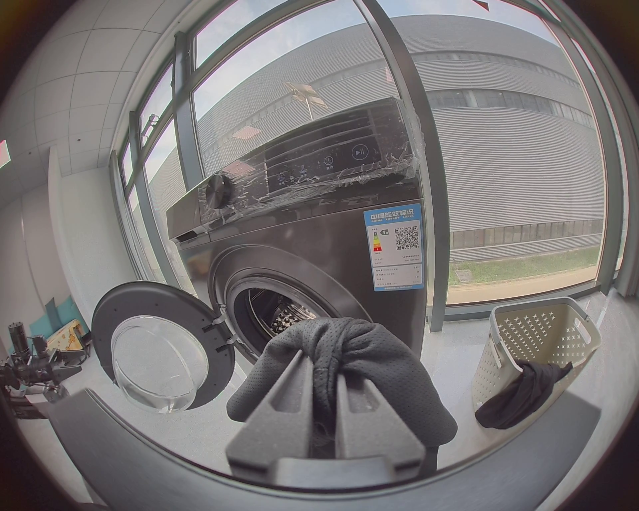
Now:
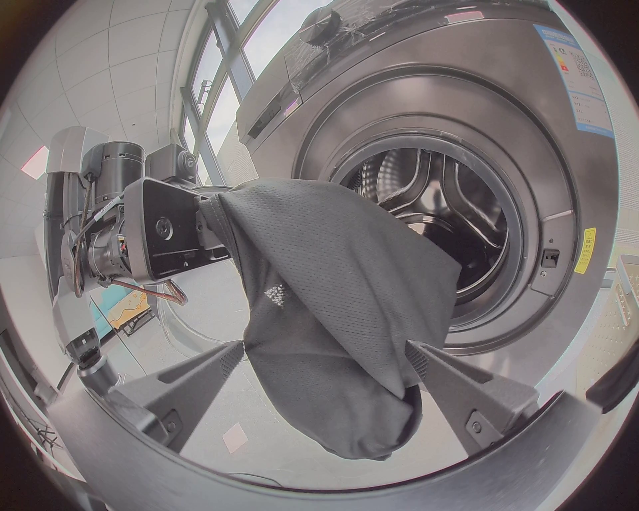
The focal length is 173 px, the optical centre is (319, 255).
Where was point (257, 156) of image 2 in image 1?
[182, 254]
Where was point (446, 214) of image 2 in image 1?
hidden
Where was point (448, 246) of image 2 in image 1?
hidden
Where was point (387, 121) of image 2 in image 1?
[258, 271]
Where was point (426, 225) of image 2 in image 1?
hidden
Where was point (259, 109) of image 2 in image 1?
[182, 227]
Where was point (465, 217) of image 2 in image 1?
hidden
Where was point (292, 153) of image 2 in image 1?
[206, 266]
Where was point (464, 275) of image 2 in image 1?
hidden
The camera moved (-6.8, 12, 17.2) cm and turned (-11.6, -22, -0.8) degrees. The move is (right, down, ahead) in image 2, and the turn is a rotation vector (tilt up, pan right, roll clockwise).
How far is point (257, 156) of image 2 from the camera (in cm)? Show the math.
Match in image 1: (182, 254)
Lens distortion: too large to triangulate
Estimated depth ≈ 34.3 cm
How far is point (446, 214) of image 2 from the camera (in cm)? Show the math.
Match in image 1: hidden, so can't triangulate
Estimated depth ≈ 40.8 cm
